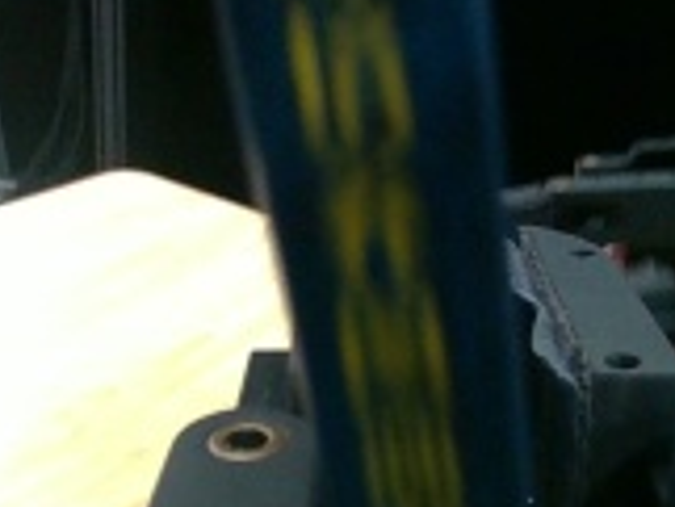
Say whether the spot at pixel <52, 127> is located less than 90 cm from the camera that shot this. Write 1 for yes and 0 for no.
0

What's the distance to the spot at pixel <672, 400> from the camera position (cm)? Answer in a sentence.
From where the picture was taken, the spot at pixel <672, 400> is about 7.8 cm away.

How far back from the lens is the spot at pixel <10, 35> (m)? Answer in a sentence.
The distance from the camera to the spot at pixel <10, 35> is 1.737 m.

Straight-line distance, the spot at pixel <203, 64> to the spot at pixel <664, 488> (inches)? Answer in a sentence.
From the spot at pixel <203, 64> to the spot at pixel <664, 488> it is 65.7 in.

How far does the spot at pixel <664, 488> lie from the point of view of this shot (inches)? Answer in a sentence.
The spot at pixel <664, 488> lies at roughly 3.0 in from the camera.

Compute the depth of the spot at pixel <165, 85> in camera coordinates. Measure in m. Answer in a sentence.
From the viewpoint of this photo, the spot at pixel <165, 85> is 1.691 m away.

